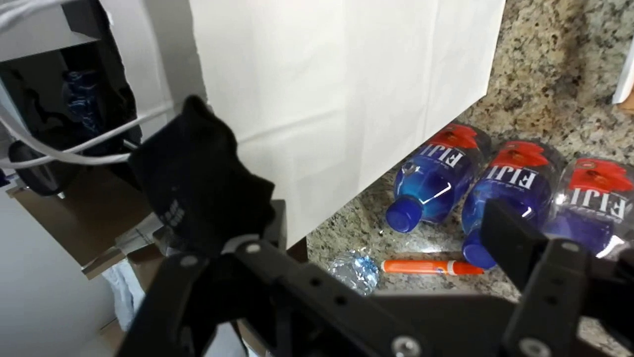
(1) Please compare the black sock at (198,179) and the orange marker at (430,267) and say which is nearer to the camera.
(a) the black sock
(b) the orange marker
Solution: a
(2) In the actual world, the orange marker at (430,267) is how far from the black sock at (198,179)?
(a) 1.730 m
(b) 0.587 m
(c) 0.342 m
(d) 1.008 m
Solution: c
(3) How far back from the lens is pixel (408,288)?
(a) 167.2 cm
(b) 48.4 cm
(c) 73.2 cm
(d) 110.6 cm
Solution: b
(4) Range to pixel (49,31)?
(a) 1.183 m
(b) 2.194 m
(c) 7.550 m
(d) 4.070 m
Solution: a
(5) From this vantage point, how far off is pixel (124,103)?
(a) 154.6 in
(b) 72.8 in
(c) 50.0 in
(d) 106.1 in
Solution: d
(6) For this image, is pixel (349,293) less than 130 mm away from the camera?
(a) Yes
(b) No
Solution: a
